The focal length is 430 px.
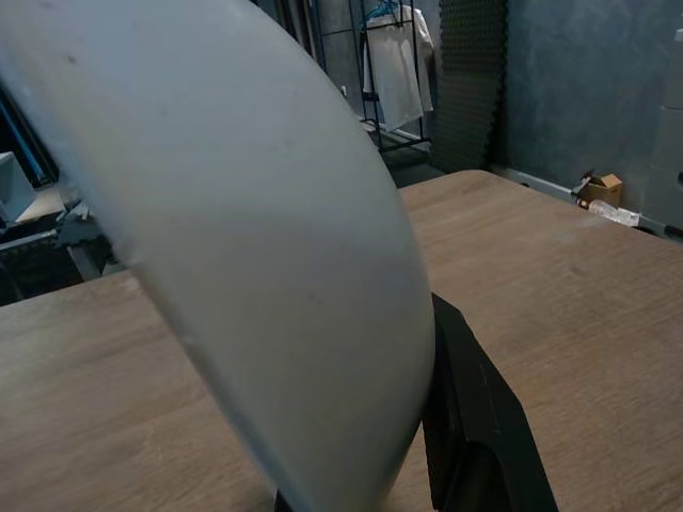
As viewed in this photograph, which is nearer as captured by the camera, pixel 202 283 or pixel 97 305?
pixel 202 283

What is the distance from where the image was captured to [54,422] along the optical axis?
307 millimetres

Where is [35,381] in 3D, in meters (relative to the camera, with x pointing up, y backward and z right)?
(-0.107, -0.351, -0.247)

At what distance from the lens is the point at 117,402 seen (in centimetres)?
31.6

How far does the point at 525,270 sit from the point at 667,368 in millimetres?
134

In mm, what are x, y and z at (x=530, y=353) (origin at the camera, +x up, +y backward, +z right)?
(-70, -293, 128)

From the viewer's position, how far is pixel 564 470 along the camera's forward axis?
0.220 meters

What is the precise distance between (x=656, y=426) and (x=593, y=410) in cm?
2.9

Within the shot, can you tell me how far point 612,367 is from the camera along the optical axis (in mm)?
272

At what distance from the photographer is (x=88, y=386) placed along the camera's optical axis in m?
0.336

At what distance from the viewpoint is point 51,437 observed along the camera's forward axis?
0.970ft

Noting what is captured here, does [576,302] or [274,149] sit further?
[576,302]

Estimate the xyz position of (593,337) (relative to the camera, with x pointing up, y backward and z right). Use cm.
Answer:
(-6.0, -29.7, 17.2)

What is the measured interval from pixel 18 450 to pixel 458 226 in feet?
1.376

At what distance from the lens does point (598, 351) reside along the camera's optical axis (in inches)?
11.21

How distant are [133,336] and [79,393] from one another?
65 millimetres

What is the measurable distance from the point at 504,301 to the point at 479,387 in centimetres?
29.7

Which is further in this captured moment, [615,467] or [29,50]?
[615,467]

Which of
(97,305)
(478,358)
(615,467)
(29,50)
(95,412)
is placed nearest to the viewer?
(29,50)

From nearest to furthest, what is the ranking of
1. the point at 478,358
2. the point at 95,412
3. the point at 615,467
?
the point at 478,358 → the point at 615,467 → the point at 95,412

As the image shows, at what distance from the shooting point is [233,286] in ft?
0.198

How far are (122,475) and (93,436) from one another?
47 mm

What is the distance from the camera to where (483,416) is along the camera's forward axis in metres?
0.066
